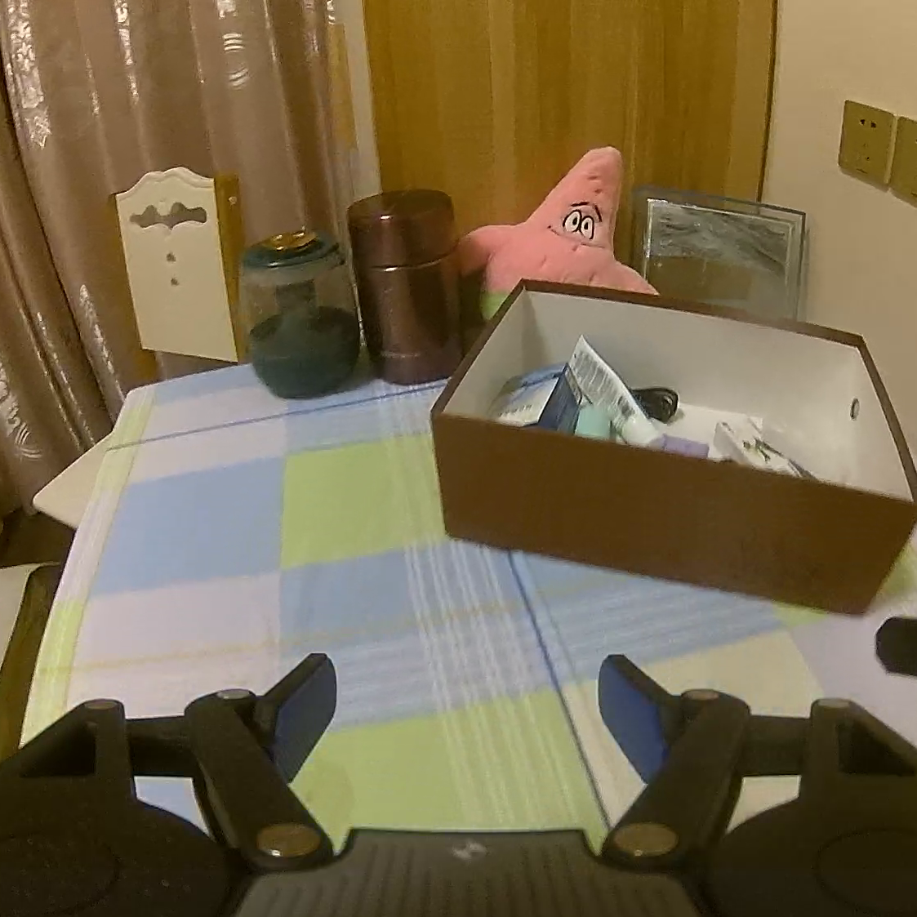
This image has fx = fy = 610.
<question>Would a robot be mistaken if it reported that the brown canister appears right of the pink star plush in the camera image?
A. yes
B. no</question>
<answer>A</answer>
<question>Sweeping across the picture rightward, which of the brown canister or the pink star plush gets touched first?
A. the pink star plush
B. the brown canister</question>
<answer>B</answer>
